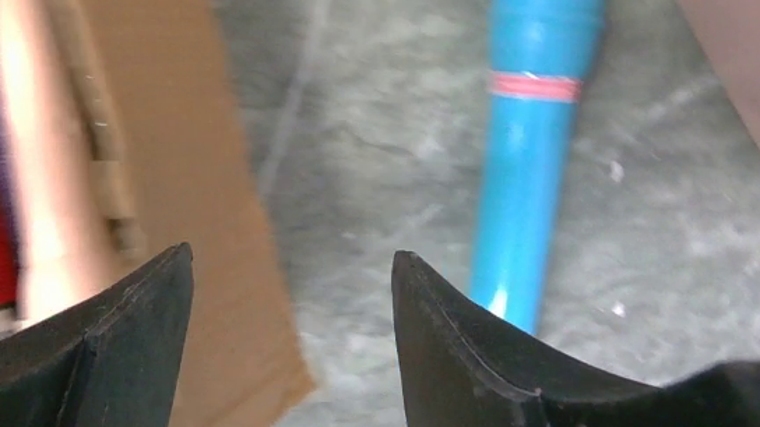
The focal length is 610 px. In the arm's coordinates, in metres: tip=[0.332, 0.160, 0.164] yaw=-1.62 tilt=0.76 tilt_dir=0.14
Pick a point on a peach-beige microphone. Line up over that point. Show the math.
Peach-beige microphone: at (64, 242)
Going straight down, the gripper lands at: (359, 181)
Error right in the image ≈ -0.111 m
Error up in the image ≈ -0.016 m
Image right, in the arm's axes = (cos(yaw), sin(yaw)) = (cos(-1.62), sin(-1.62)) = (-0.049, -0.999)
Image up, in the arm's axes = (-sin(yaw), cos(yaw)) = (0.999, -0.049)
Move = error right × image right + error up × image up = -0.111 × (-0.049, -0.999) + (-0.016) × (0.999, -0.049) = (-0.011, 0.112) m
New position = tip + move = (0.332, 0.160) + (-0.011, 0.112) = (0.321, 0.272) m
Length of the move = √((-0.011)² + 0.112²) = 0.113 m
Lined up before moving (within 0.02 m)? 0.113 ≥ 0.02, so no
